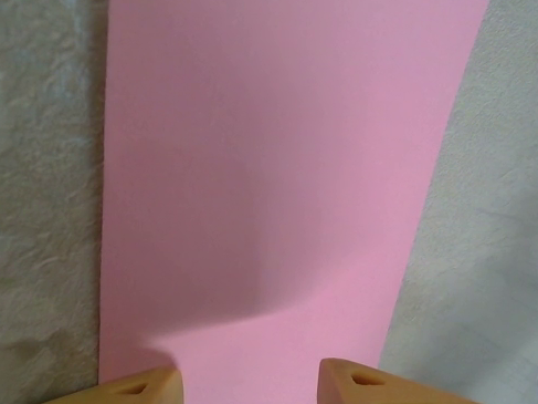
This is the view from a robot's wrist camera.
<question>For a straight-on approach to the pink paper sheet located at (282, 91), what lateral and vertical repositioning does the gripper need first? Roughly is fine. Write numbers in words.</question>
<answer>one centimetre right, then six centimetres up</answer>
